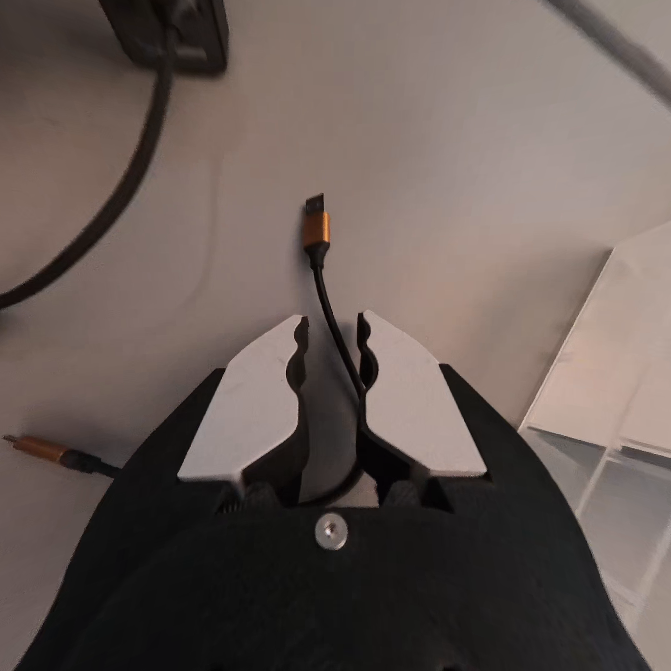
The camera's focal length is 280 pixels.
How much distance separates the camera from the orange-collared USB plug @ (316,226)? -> about 146 millimetres
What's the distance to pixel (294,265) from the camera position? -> about 154 millimetres
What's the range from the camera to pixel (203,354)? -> about 144 millimetres
